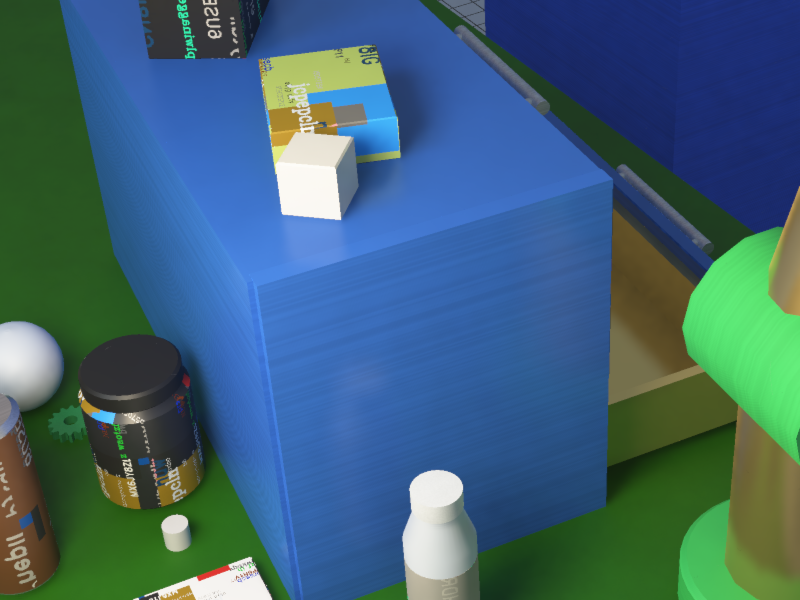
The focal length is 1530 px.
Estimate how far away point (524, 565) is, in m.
0.98
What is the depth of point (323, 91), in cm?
91.0
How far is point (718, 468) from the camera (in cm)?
103.8
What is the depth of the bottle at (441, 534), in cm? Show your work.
Real size ≈ 4.2 cm
Opposite edges: (403, 537), (476, 533)
Apparent size = √((476 - 403)² + (537 - 533)²) = 73 px
Depth = focal length · real size / apparent size = 1530 · 4.2 / 73 = 88.0 cm
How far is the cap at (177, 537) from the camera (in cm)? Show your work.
Real size ≈ 2.3 cm
Opposite edges: (172, 515), (180, 550)
Apparent size = √((180 - 172)² + (550 - 515)²) = 36 px
Depth = focal length · real size / apparent size = 1530 · 2.3 / 36 = 97.7 cm
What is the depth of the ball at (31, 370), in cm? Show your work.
Real size ≈ 6.2 cm
Opposite edges: (31, 409), (32, 324)
Apparent size = √((32 - 31)² + (409 - 324)²) = 85 px
Depth = focal length · real size / apparent size = 1530 · 6.2 / 85 = 111.6 cm
